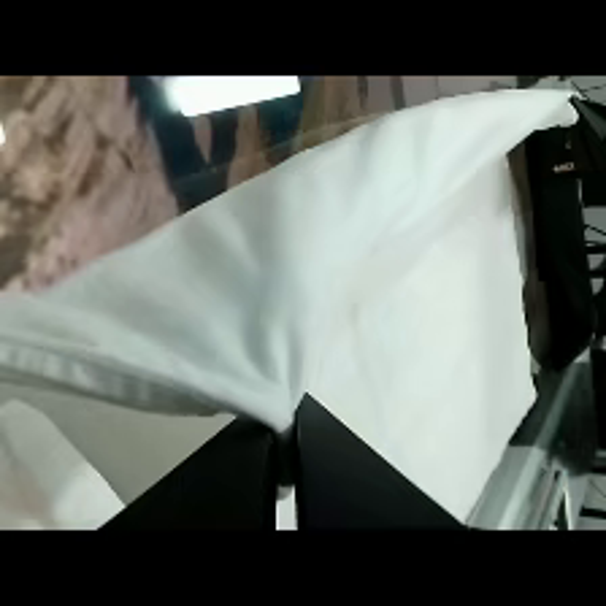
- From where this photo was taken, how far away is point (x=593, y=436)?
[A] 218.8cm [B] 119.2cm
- [B] 119.2cm
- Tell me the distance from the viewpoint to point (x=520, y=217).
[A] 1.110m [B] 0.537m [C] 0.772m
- [C] 0.772m
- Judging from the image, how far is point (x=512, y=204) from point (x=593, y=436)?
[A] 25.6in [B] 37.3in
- [A] 25.6in
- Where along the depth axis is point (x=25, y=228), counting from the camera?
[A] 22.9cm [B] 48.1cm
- [A] 22.9cm
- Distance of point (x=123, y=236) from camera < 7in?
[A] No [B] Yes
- [A] No
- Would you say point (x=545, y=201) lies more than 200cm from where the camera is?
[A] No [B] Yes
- [A] No
